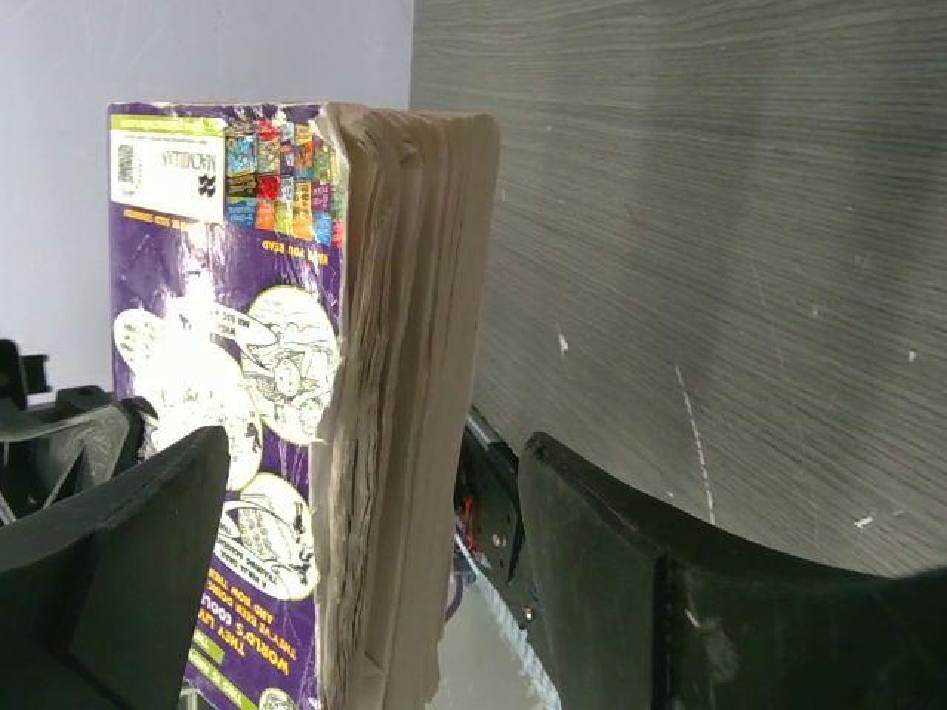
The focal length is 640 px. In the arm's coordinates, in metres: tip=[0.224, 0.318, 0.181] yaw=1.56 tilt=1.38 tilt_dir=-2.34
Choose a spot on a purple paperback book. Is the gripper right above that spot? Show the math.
Purple paperback book: at (227, 185)
Going straight down, the gripper lands at: (902, 402)
Error right in the picture ≈ -0.036 m
Error up in the picture ≈ 0.062 m
Picture right, in the arm's axes = (cos(yaw), sin(yaw)) = (cos(1.56), sin(1.56)) = (0.011, 1.000)
Picture up, in the arm's axes = (-sin(yaw), cos(yaw)) = (-1.000, 0.011)
Move = error right × picture right + error up × picture up = -0.036 × (0.011, 1.000) + 0.062 × (-1.000, 0.011) = (-0.062, -0.035) m
Target = tip + move = (0.224, 0.318) + (-0.062, -0.035) = (0.162, 0.283) m
Distance to move = √((-0.062)² + (-0.035)²) = 0.071 m
Lined up (within 0.02 m)? 0.071 ≥ 0.02, so no
